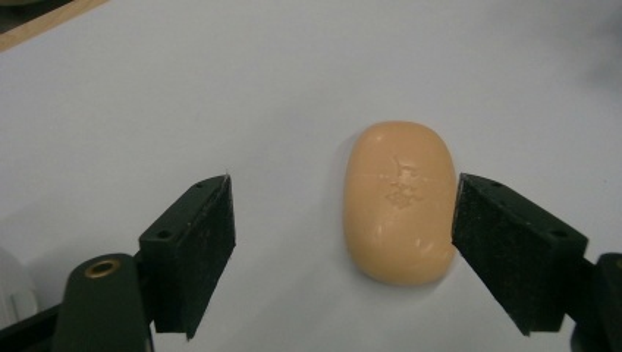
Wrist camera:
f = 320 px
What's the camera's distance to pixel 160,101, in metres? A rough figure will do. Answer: About 0.24 metres
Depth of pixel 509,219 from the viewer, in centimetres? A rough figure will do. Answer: About 7 centimetres
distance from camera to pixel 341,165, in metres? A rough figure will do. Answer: About 0.20 metres
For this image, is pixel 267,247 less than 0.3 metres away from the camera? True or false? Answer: True
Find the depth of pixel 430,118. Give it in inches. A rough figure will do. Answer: About 8 inches
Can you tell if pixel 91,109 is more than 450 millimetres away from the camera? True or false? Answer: False
